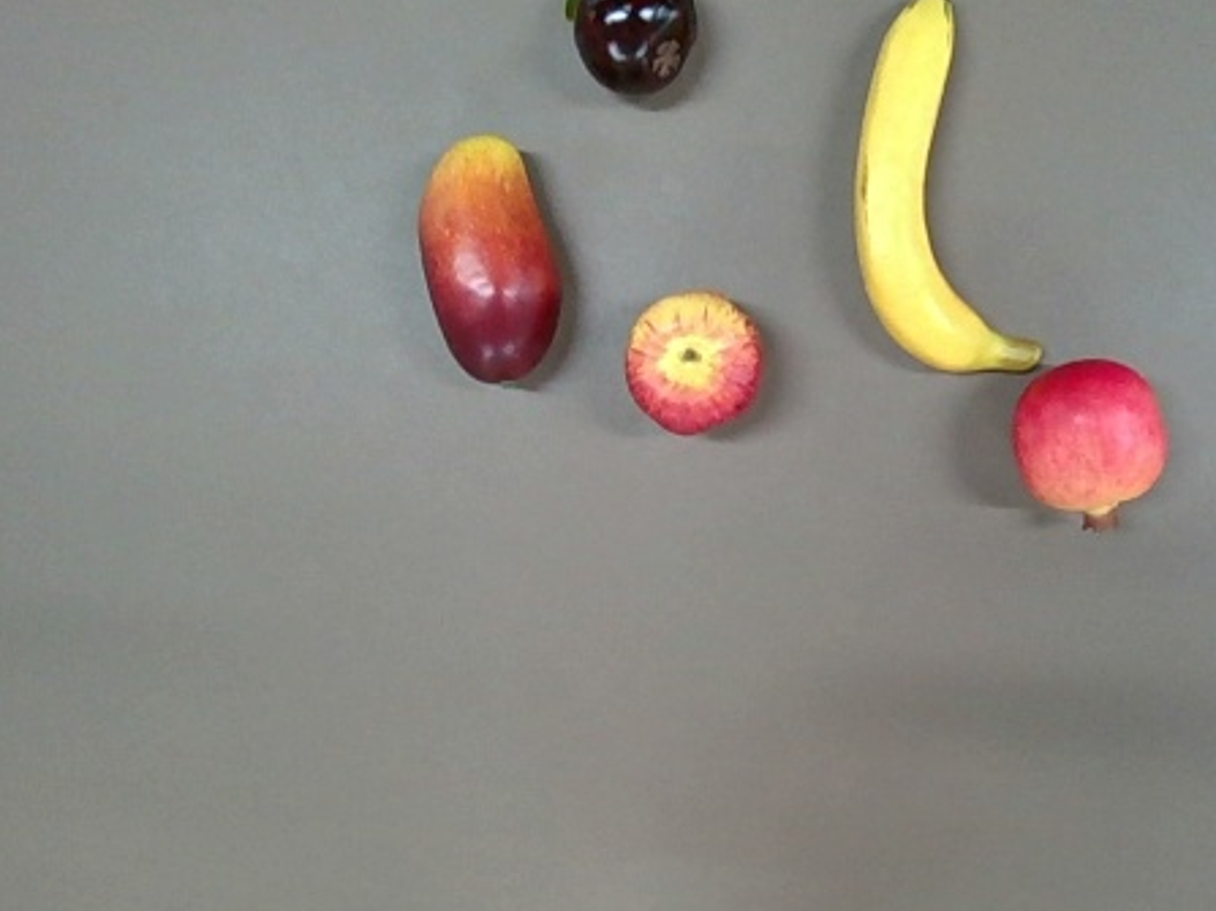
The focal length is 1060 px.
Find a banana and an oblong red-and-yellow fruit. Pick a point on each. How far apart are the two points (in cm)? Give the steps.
Banana: at (939, 330), depth ≈ 54.0 cm
Oblong red-and-yellow fruit: at (493, 273), depth ≈ 52.2 cm
Offset in the image plane ≈ 22.6 cm
Depth offset = 54.0 - 52.2 = 1.8 cm
Straight-line distance = √(offset in the image plane² + depth offset²) = √(22.6² + 1.8²) = 22.7 cm
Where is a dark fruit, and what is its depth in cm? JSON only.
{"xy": [632, 14], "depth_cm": 50.0}
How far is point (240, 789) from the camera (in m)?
0.64
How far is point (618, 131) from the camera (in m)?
0.56
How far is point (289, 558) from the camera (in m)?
0.61
